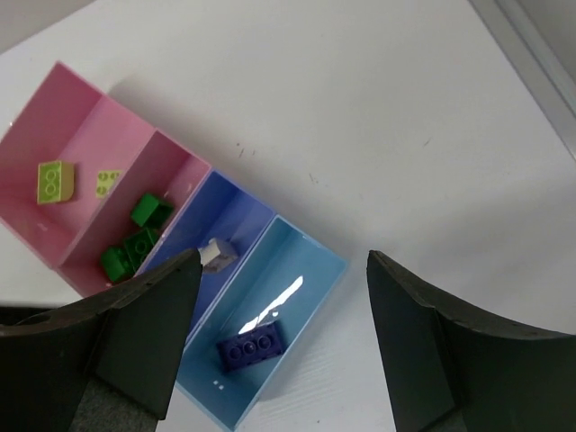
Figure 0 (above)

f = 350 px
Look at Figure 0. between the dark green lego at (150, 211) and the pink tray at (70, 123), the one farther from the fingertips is the pink tray.
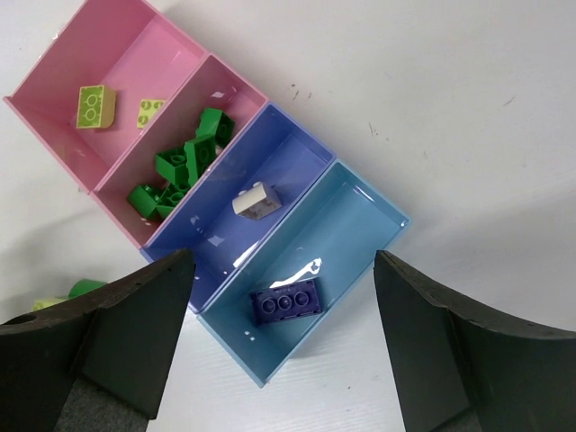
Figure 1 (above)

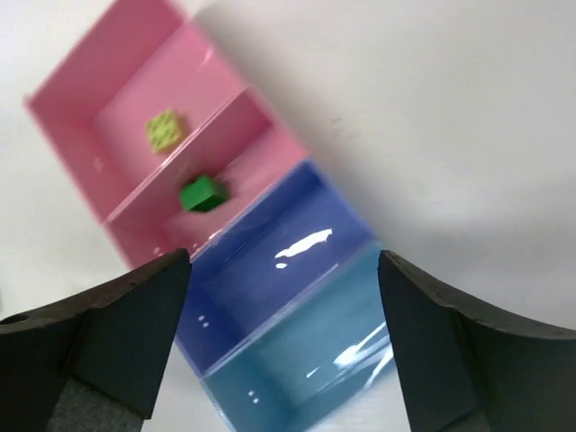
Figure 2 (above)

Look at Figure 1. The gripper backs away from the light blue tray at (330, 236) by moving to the left.
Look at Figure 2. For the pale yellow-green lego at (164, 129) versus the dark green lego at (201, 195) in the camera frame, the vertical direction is up.
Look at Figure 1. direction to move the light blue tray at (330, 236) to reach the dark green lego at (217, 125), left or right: left
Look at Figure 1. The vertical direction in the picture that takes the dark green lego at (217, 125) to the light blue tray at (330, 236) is down.
